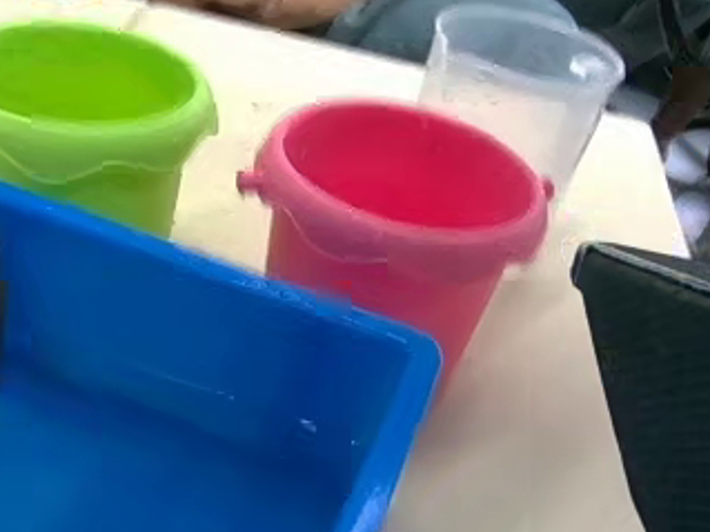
Query: Could you tell me how far apart the spot at pixel (x=150, y=145) and the spot at pixel (x=421, y=179) really are?
Result: roughly 0.132 m
Query: Could you tell me how far apart the spot at pixel (x=92, y=148) and the spot at pixel (x=290, y=294) really are?
Result: roughly 0.099 m
Query: Could you tell me how far apart the spot at pixel (x=586, y=270) and the spot at pixel (x=432, y=519) really are?
Result: roughly 0.225 m
